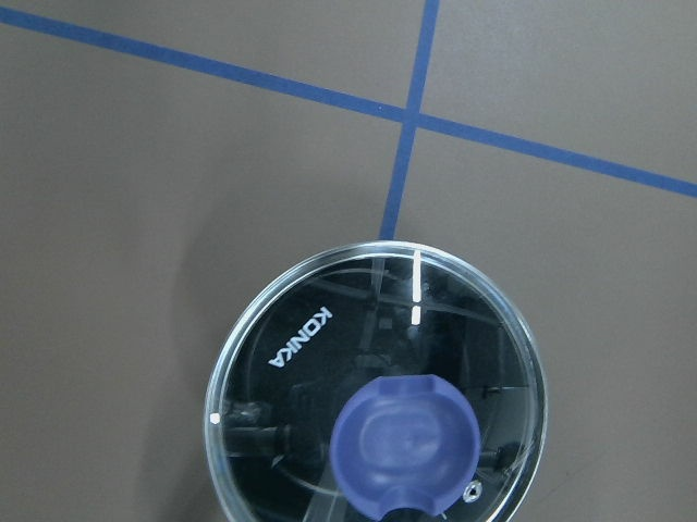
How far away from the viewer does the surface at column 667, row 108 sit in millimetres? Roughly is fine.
374 millimetres
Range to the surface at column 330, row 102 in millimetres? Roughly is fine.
340 millimetres
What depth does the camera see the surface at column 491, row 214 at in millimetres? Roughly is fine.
355 millimetres
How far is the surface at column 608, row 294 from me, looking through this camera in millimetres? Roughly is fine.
367 millimetres
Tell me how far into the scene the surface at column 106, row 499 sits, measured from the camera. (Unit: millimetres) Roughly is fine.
317 millimetres
